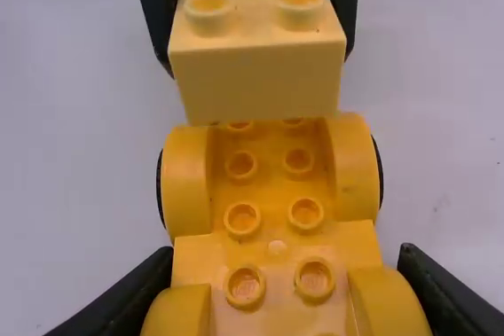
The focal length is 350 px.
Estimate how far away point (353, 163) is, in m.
0.090
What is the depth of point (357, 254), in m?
0.085
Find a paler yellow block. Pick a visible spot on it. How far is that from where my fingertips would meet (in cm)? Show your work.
Where the fingertips would meet: at (287, 265), depth ~ 9.5 cm
Paler yellow block: at (257, 49), depth ~ 6.3 cm
Ahead = object depth - fingertip depth = 6.3 - 9.5 = -3.2 cm
Right of the fingertips ~ -0.6 cm
Down from the fingertips ~ -5.1 cm
Total distance = sqrt(ahead**2 + right**2 + down**2) = sqrt((-3.2)**2 + (-0.6)**2 + (-5.1)**2) = 6.1 cm
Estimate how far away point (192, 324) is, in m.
0.067
